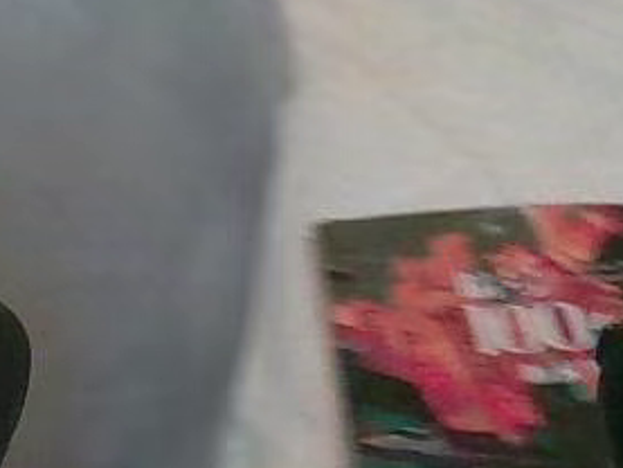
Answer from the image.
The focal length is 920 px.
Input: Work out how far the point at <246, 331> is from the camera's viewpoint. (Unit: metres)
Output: I'd estimate 0.365 meters.
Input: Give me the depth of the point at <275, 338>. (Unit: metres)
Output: It's roughly 0.365 meters from the lens.
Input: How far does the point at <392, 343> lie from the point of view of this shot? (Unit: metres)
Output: 0.361 meters or so.
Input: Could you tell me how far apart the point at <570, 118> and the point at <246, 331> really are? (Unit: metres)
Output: Somewhere around 0.232 meters.
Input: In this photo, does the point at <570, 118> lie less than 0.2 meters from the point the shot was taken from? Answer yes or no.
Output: No.
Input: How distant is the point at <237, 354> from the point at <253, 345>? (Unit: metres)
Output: I'd say 0.008 meters.
